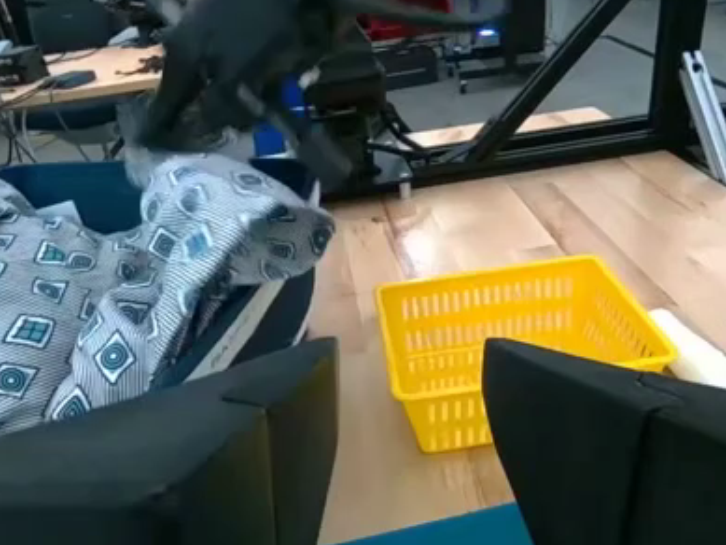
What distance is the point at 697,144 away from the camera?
67.6 cm

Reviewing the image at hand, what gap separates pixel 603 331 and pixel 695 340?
2.27 inches

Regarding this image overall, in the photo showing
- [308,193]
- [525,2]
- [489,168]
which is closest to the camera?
[308,193]

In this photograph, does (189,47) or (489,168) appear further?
(489,168)

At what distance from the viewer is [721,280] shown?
0.462 metres

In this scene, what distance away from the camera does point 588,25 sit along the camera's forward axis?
0.610 meters

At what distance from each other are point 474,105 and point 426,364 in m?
3.006

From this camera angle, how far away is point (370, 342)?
1.482ft

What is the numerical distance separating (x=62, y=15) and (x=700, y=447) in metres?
2.869

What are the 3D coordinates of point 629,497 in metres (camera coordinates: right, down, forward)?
(0.027, 0.023, 0.062)

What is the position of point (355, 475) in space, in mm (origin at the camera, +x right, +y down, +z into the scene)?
(-4, 117, 350)

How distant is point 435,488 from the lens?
335mm

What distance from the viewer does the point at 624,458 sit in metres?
0.062

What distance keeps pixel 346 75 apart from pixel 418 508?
1.398 ft

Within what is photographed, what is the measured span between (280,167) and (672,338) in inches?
10.66

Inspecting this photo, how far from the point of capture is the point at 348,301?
19.79 inches

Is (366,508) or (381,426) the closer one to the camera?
(366,508)

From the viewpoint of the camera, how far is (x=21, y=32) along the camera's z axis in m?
3.546

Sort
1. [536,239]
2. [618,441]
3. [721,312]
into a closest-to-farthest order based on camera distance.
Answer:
[618,441]
[721,312]
[536,239]

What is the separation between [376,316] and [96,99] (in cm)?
145.4

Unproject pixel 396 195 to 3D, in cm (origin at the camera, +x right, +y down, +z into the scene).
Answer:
(3.7, -8.6, 66.9)

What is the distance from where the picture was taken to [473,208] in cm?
62.0

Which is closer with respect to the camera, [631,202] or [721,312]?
[721,312]
